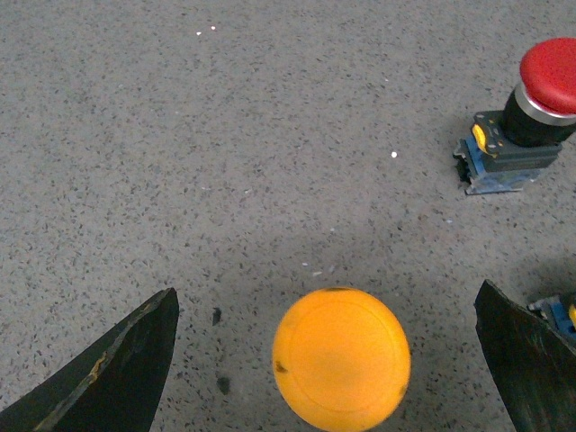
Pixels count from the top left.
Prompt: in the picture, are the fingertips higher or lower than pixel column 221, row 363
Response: Higher.

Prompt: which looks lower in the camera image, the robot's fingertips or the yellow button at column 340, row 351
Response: The yellow button at column 340, row 351.

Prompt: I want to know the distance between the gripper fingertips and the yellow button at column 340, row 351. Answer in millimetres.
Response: 16 millimetres.

